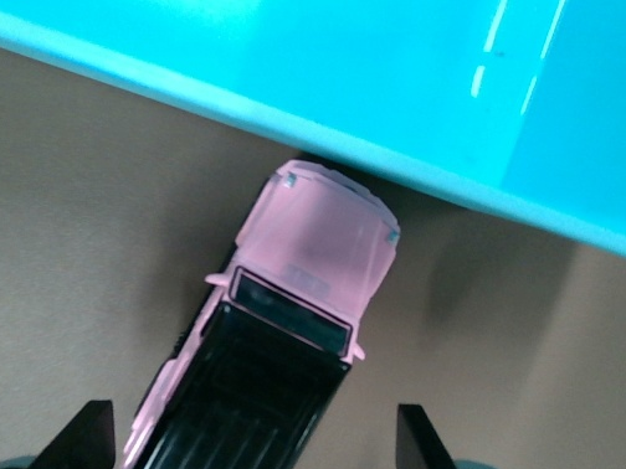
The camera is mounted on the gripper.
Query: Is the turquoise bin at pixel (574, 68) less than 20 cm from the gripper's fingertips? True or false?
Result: True.
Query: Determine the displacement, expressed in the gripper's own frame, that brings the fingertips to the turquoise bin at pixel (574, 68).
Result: 10.8 cm right / 11.7 cm up / 1.2 cm forward.
